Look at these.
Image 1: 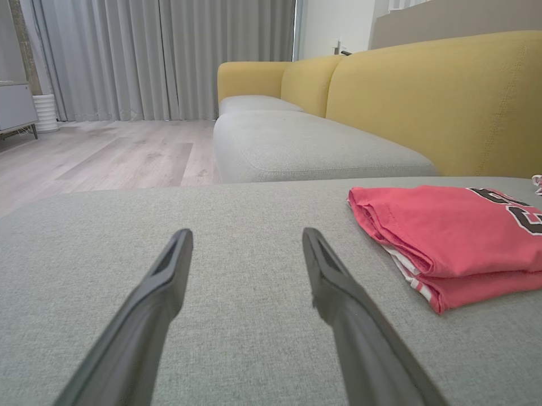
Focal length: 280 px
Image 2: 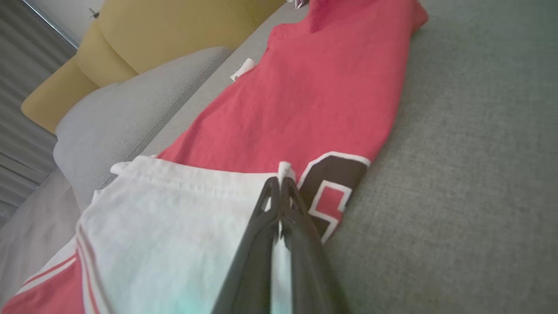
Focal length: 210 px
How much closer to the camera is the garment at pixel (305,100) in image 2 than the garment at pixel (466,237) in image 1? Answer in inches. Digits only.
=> 5.0
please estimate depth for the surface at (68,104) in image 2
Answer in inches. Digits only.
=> 77.5
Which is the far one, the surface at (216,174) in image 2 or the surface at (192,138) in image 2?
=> surface at (192,138) in image 2
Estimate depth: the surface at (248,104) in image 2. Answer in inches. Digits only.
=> 5.7
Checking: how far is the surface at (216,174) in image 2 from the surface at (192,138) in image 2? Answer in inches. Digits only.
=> 1.6
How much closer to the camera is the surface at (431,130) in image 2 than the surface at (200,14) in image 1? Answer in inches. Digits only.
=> 120.5
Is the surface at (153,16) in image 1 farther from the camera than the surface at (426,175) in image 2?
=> yes
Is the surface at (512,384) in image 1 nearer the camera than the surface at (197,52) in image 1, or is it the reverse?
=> surface at (512,384) in image 1
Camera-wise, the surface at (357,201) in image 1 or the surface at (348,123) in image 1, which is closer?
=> surface at (357,201) in image 1
